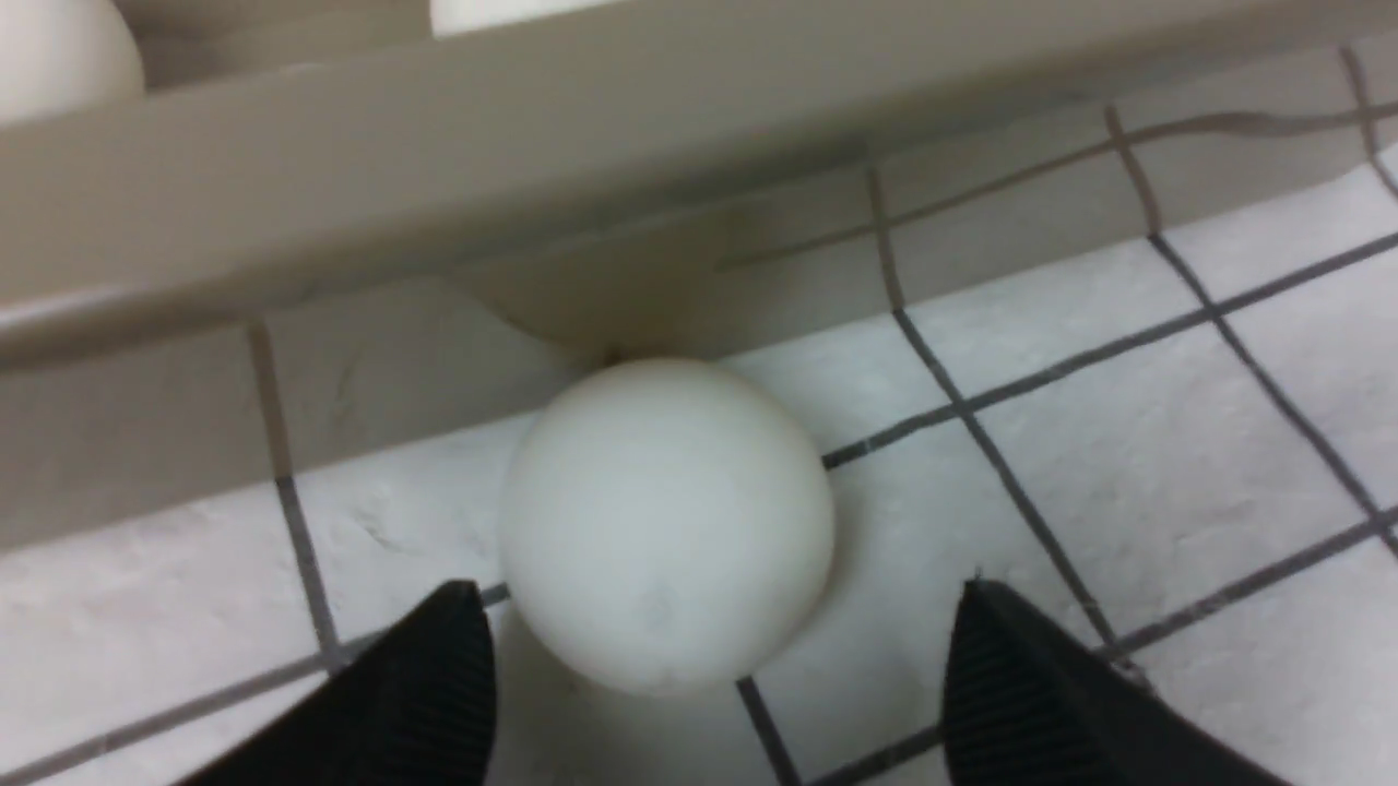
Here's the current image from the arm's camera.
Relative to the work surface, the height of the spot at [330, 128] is 9cm.
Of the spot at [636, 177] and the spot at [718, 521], the spot at [636, 177] is higher.
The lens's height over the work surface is 14cm.
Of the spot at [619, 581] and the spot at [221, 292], the spot at [619, 581] is lower.
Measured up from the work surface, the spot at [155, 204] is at 9cm.
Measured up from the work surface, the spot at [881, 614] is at 0cm.
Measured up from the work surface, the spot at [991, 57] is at 9cm.
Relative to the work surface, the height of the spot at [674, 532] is 3cm.
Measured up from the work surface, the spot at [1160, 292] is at 0cm.
